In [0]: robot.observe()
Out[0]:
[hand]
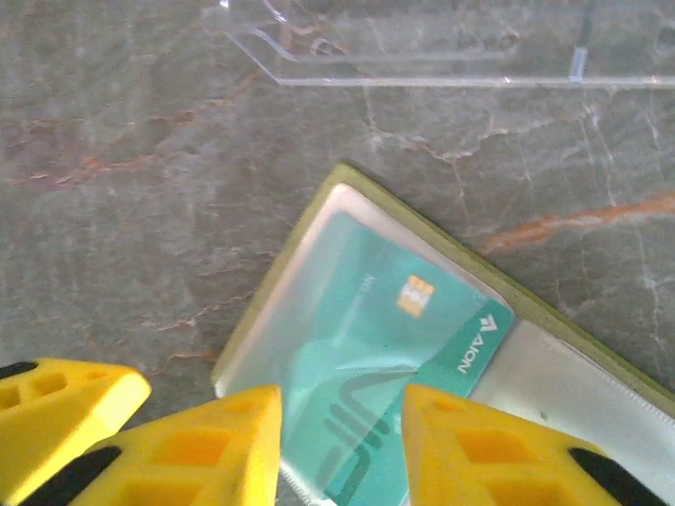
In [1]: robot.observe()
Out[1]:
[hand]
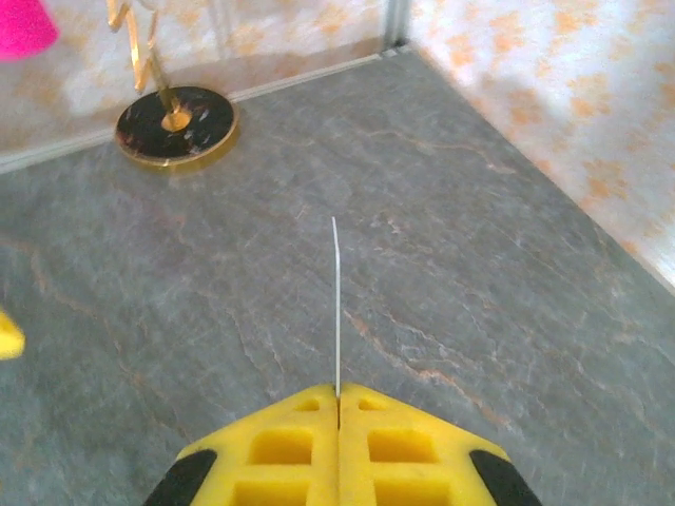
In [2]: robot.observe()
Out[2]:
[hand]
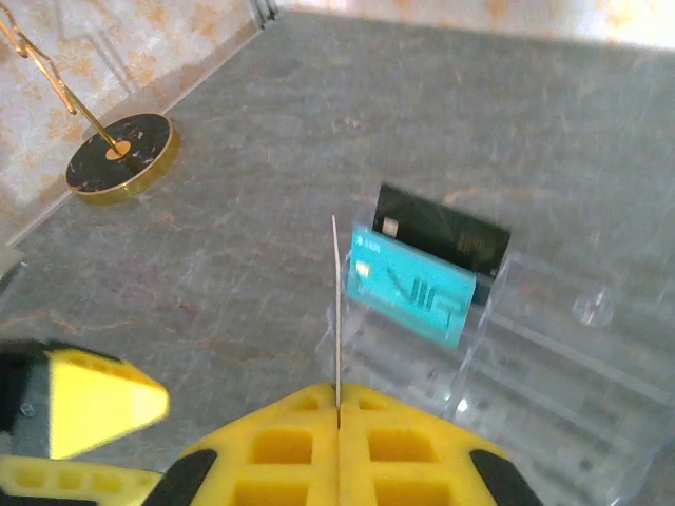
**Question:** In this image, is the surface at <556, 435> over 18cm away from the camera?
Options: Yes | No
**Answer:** Yes

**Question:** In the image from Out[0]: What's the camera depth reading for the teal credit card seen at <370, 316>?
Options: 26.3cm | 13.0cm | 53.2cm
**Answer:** 13.0cm

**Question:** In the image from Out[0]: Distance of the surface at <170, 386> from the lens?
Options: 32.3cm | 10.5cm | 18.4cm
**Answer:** 18.4cm

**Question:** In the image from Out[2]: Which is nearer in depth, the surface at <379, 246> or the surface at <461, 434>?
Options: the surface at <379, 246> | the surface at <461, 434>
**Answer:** the surface at <461, 434>

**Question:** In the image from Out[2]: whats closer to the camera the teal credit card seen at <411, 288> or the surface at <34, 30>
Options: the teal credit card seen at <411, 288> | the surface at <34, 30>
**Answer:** the teal credit card seen at <411, 288>

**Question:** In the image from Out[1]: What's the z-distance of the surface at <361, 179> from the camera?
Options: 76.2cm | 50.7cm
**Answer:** 50.7cm

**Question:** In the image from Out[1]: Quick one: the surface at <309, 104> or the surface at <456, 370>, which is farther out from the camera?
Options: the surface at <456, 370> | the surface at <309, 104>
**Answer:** the surface at <309, 104>

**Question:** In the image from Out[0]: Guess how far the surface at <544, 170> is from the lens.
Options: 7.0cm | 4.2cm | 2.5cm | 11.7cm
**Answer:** 11.7cm

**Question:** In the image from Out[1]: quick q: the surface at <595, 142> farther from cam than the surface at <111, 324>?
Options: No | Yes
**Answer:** Yes

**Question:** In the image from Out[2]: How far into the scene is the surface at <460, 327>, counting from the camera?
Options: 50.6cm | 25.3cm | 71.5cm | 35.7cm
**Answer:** 25.3cm

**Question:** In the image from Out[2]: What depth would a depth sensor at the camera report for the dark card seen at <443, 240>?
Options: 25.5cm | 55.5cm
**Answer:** 25.5cm

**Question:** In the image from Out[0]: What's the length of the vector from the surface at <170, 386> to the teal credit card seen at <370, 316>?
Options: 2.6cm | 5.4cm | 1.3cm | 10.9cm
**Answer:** 10.9cm

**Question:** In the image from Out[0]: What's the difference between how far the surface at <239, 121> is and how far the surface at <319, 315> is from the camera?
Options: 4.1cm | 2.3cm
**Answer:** 2.3cm

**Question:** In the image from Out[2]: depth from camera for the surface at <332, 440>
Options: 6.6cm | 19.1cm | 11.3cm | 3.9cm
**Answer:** 6.6cm

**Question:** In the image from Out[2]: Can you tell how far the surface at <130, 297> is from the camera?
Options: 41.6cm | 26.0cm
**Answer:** 41.6cm

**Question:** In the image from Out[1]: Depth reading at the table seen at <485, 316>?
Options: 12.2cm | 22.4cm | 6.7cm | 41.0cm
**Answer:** 41.0cm

